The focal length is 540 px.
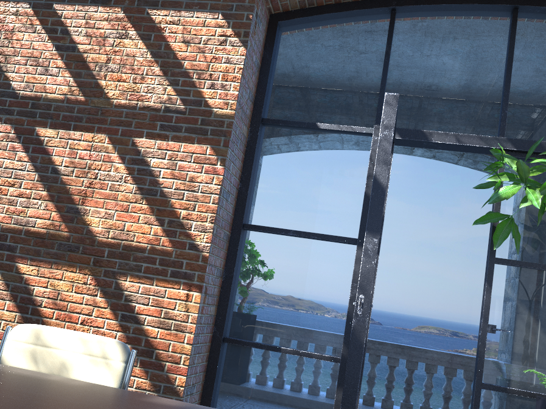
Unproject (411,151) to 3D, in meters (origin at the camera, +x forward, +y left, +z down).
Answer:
(7.57, -1.95, -0.74)

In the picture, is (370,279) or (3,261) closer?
(370,279)

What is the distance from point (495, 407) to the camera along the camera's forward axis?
3415 mm

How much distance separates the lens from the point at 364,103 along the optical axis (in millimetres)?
4035

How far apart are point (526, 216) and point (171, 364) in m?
2.56

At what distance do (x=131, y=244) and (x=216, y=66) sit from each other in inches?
53.4

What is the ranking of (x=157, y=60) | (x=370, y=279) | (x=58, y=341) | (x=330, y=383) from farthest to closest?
(x=157, y=60)
(x=330, y=383)
(x=370, y=279)
(x=58, y=341)

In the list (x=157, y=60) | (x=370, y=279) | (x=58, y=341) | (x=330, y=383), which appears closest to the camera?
(x=58, y=341)

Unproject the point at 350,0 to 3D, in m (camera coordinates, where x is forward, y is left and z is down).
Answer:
(4.13, -0.58, -1.54)

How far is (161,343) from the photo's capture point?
3440mm

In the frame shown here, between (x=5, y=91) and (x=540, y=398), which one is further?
(x=5, y=91)

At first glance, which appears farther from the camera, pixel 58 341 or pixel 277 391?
pixel 277 391

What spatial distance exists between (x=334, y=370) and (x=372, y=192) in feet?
4.49

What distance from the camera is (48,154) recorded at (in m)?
3.90

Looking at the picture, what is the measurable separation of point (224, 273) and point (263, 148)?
99 centimetres

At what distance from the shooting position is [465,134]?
3.76m

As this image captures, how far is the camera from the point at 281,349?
3.72m

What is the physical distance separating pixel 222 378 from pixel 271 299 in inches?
26.0

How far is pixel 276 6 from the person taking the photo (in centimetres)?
417

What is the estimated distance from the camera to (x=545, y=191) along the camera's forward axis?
310cm

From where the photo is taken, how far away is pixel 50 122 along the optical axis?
3.96 meters

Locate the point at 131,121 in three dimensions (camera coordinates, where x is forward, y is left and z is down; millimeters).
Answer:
(3830, 989, -582)

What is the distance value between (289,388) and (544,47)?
3015 mm
